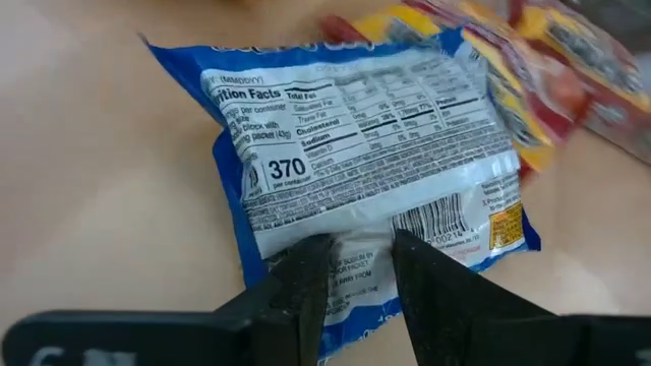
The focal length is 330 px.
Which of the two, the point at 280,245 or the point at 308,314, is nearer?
the point at 308,314

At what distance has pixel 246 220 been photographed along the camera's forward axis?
0.100 metres

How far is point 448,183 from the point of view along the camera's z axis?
0.361 feet

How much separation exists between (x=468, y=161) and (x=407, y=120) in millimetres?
25

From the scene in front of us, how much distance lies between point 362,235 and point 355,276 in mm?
13

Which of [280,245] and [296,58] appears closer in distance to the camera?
[280,245]

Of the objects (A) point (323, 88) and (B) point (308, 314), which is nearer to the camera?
(B) point (308, 314)

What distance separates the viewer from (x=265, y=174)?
98 mm

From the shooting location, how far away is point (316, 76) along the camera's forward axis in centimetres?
11.7

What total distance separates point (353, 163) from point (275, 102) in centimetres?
3.2

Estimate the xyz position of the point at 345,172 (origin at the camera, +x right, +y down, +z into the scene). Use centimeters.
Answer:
(0.5, -0.4, 10.5)

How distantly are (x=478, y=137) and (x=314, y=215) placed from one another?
0.067m

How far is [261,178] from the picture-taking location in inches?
3.82

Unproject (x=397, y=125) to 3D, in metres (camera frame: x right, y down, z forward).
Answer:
(0.024, -0.021, 0.114)

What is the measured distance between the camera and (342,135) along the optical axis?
10.9cm

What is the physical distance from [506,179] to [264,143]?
85 mm

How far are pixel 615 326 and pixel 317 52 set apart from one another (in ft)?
0.373

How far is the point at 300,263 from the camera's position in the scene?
8.0cm

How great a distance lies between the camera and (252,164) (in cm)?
9.7

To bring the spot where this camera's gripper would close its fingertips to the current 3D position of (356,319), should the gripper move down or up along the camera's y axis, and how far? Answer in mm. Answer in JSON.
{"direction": "down", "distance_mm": 23}

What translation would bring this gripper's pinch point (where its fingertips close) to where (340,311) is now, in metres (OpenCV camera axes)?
(-0.007, 0.020, -0.008)

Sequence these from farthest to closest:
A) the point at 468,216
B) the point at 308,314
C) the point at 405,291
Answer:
the point at 468,216 → the point at 405,291 → the point at 308,314

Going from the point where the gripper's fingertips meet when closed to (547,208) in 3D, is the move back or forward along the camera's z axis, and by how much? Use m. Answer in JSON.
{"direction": "forward", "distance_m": 0.025}

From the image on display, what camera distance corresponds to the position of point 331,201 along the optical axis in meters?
0.101

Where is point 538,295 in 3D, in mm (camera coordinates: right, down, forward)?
(75, 39, 117)

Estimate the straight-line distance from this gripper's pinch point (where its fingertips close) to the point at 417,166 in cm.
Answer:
3.2

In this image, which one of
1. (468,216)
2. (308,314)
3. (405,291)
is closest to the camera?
(308,314)
